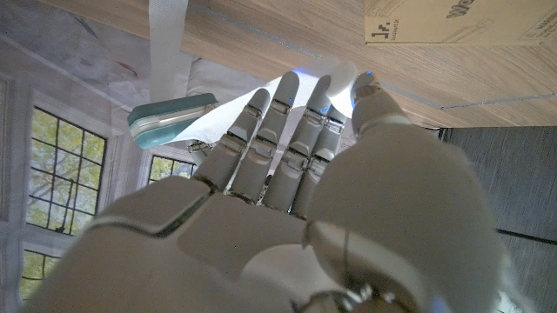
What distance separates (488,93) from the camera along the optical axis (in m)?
0.403

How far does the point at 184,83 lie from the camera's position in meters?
0.578

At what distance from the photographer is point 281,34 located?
0.362 metres

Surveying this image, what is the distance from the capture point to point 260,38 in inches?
15.52

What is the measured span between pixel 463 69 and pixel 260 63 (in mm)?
426

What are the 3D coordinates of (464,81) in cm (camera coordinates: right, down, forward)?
(35.8, -14.9, 38.0)

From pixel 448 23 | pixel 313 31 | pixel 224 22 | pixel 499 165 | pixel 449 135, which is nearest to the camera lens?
pixel 448 23

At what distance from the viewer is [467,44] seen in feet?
0.581

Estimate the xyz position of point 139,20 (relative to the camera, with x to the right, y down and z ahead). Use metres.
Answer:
(-0.321, -0.297, 0.436)

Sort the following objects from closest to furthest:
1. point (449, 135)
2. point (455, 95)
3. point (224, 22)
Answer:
point (224, 22) < point (455, 95) < point (449, 135)

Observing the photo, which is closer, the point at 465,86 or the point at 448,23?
the point at 448,23

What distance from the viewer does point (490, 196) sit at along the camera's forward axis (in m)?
1.464

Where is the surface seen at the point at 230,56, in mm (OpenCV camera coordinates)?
(-139, -264, 521)

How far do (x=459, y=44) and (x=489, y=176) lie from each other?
1931 mm

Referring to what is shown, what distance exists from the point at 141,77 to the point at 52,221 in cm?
44.4

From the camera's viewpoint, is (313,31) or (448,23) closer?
(448,23)

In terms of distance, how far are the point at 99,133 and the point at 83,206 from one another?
20.0 centimetres

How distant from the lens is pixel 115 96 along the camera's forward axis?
527 mm

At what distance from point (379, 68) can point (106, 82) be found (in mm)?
683

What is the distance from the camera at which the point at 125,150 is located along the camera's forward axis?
552 mm

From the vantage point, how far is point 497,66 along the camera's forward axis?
0.313 meters

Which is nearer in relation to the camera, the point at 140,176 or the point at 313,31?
the point at 313,31

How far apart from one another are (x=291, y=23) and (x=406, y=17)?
20.9 centimetres
